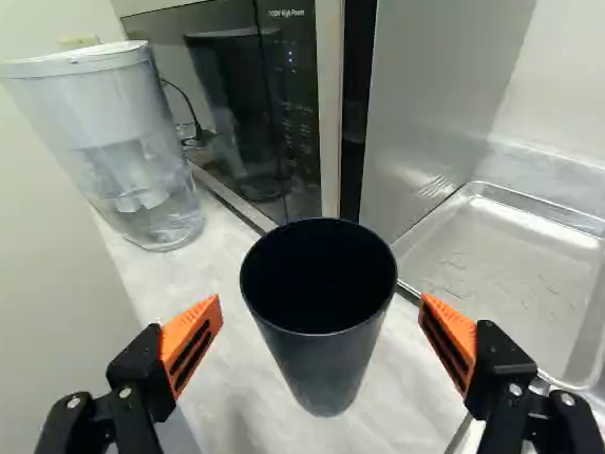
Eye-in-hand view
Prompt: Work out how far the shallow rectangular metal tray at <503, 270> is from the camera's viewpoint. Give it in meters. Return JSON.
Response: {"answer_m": 0.312}

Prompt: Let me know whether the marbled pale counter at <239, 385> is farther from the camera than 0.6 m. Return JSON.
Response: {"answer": false}

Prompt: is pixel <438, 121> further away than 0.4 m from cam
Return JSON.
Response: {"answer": false}

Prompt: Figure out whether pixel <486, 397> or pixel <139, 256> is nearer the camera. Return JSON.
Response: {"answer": "pixel <486, 397>"}

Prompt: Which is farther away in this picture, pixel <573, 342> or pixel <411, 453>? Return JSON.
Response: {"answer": "pixel <573, 342>"}

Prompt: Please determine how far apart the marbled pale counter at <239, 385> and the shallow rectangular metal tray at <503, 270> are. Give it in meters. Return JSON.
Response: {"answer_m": 0.353}

